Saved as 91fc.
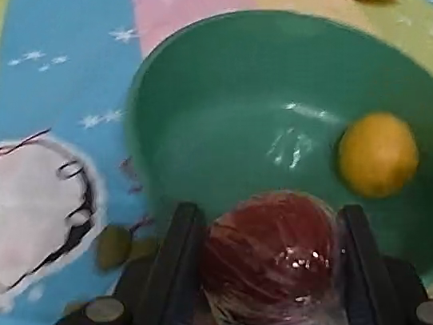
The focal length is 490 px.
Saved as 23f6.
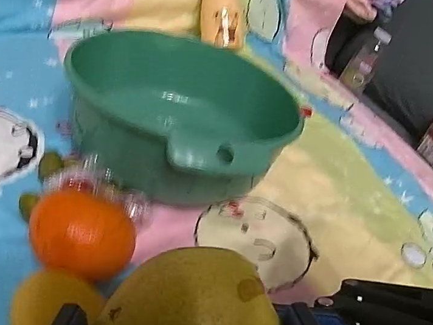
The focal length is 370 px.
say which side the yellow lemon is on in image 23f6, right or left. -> left
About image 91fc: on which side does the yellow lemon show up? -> right
